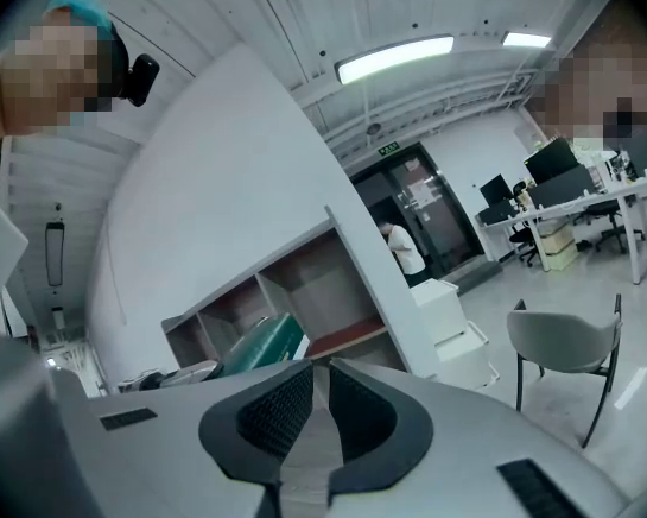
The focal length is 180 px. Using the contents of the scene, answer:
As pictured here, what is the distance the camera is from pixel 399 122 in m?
2.459

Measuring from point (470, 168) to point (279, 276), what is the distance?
12.626ft

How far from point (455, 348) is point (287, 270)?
0.923 m

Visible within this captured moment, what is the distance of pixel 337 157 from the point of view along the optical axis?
108.09 inches

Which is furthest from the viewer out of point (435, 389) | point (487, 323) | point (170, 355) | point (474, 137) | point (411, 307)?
point (474, 137)

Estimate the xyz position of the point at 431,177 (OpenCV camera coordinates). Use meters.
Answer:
(1.988, -1.527, 2.876)

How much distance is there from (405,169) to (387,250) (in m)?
3.288

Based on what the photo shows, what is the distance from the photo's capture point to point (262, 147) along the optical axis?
0.639m

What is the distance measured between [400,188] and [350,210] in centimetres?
307.7

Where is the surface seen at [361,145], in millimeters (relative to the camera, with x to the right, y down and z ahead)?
(607, -1851, 2627)

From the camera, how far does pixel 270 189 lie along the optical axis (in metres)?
0.627

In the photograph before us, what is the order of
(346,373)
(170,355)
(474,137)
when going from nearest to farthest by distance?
(346,373) < (170,355) < (474,137)

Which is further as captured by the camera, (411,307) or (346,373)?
(411,307)

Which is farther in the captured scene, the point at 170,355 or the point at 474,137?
the point at 474,137

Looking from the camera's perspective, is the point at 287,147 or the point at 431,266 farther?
the point at 431,266

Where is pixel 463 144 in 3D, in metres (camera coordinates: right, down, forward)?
(2.614, -2.194, 2.536)

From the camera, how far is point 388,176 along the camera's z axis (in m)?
3.122

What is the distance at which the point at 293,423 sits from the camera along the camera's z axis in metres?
0.079

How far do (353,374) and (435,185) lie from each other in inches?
146.58

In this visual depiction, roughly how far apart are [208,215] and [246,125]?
17.17 inches

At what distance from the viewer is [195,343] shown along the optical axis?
0.720 meters

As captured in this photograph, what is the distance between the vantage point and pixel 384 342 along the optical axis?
52.4 cm

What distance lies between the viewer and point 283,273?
604 millimetres
